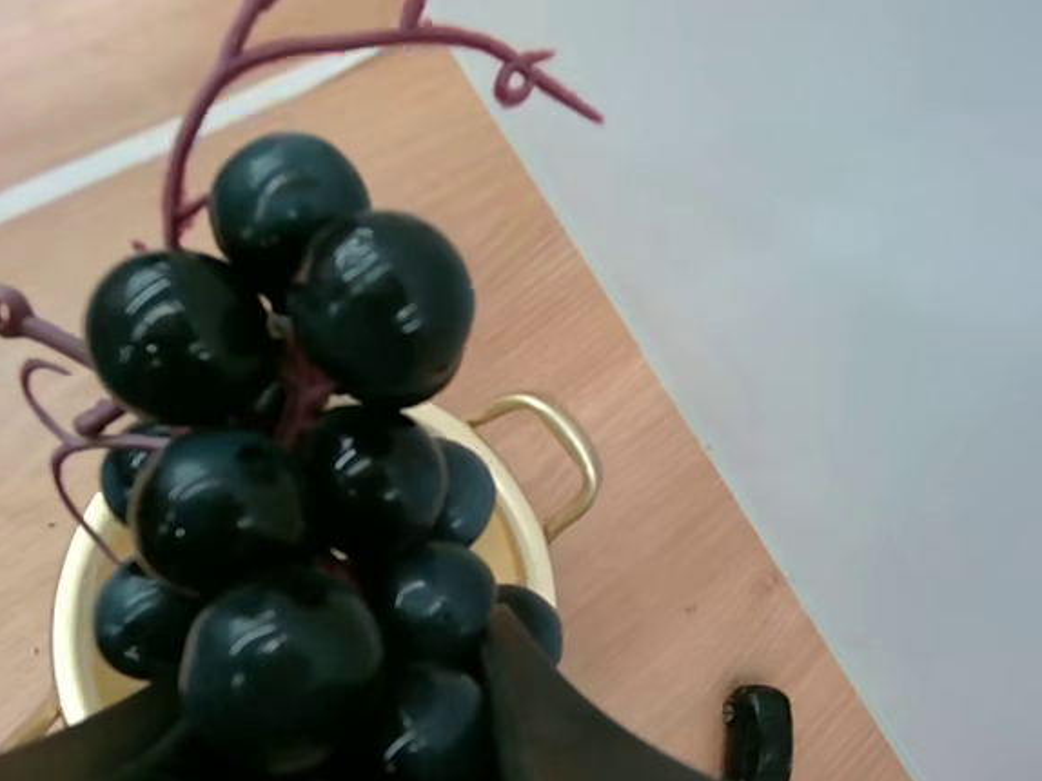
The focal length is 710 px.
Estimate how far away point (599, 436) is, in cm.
35.2
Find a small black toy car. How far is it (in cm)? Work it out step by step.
Position in the image: (757, 711)
Opposite edges: (727, 743), (792, 743)
Span in the image = 792 - 727 = 65 px
Real span ≈ 2.9 cm
Distance from the camera = focal length * real span / span in the image = 710 * 2.9 / 65 = 31.7 cm
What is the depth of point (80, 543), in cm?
22.1
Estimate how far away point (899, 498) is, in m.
0.303
